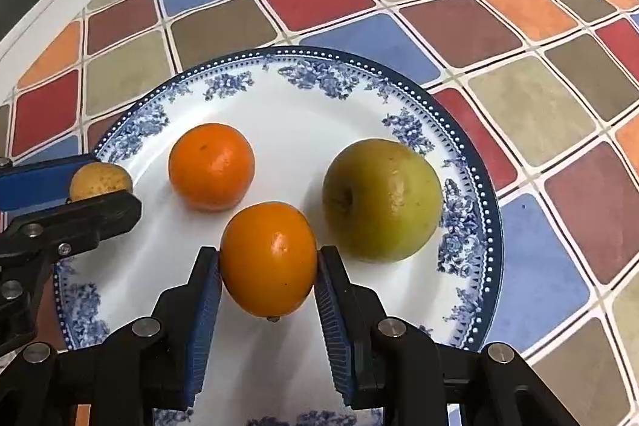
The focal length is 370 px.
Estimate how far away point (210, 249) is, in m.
0.113
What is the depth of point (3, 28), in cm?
58.1
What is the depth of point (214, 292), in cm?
10.2
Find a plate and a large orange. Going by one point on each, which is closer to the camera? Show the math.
Plate: pixel (269, 413), depth ≈ 12.3 cm
Large orange: pixel (266, 260), depth ≈ 10.2 cm
Depths: 10.2 < 12.3
Closer: large orange
